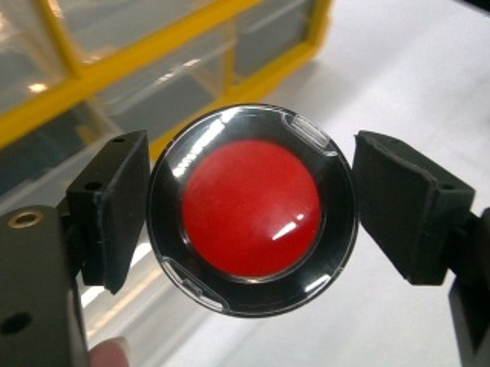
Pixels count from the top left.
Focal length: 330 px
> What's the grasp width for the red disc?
About 3.7 centimeters, judging by the image.
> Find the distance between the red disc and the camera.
It's 8.9 centimeters away.
